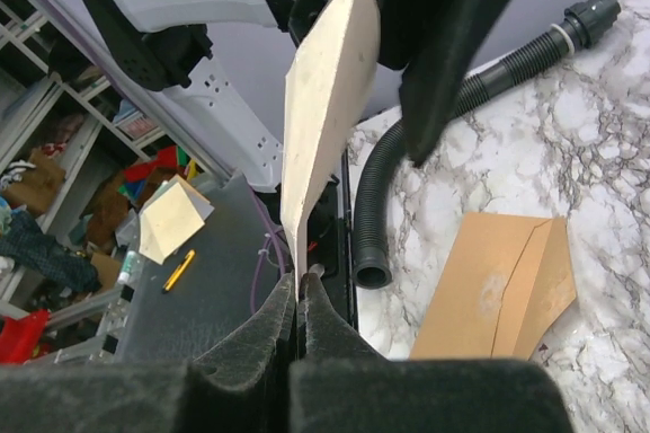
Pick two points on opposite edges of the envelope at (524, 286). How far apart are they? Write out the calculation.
Actual size ≈ 15.6 cm
Edges: (437, 286), (573, 286)
Size in pixels = 573 - 437 = 136 px
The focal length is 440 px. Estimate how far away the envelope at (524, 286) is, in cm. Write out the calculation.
Distance = focal length * actual size / size in pixels = 440 * 15.6 / 136 = 50.5 cm
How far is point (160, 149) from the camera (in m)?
2.684
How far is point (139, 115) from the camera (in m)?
2.468
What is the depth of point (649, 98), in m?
0.557
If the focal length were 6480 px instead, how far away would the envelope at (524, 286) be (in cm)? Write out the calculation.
Distance = focal length * actual size / size in pixels = 6480 * 15.6 / 136 = 743.3 cm
